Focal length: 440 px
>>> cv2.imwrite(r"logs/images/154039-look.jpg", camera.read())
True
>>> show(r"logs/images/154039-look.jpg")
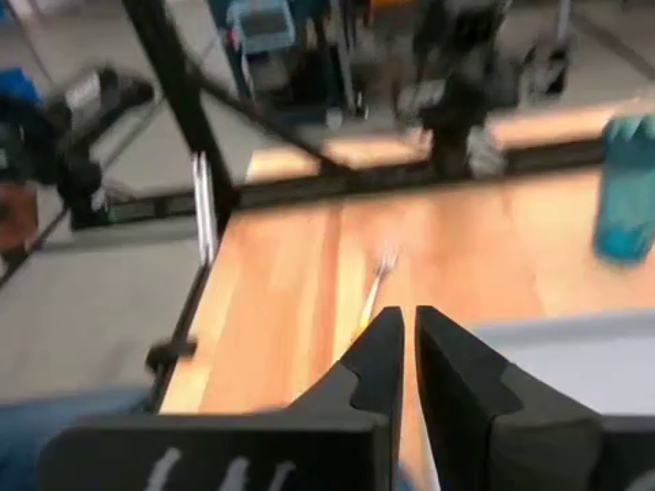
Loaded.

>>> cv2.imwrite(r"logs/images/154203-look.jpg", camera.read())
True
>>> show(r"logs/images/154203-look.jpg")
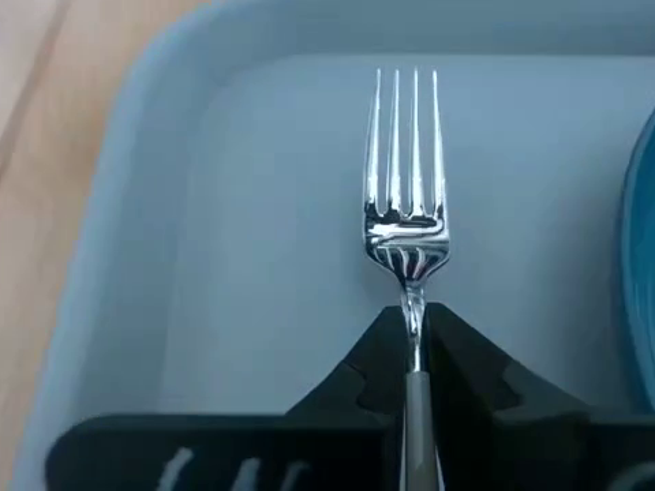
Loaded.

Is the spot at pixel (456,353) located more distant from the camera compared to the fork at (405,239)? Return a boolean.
false
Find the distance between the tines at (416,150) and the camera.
Somewhere near 13.4 centimetres.
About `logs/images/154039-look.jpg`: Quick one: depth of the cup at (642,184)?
Roughly 41.9 centimetres from the viewpoint.
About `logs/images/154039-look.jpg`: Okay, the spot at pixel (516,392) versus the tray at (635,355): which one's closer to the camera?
The spot at pixel (516,392) is nearer.
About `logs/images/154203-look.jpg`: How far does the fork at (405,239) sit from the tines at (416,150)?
Somewhere around 3.2 centimetres.
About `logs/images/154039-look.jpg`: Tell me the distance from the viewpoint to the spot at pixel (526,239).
About 53.7 centimetres from the camera.
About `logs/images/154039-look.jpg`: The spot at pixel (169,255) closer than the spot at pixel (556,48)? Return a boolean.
false
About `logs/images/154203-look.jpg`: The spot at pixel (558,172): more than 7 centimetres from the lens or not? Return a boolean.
true
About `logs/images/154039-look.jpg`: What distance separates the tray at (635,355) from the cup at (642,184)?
The distance is about 17.0 centimetres.
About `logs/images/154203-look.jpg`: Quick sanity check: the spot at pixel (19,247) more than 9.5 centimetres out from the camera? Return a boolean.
true
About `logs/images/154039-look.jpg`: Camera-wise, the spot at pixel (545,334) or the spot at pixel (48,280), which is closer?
The spot at pixel (545,334) is closer.
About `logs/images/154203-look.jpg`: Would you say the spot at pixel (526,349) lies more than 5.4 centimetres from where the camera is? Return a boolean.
true
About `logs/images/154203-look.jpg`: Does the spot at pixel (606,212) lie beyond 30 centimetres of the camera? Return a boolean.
false
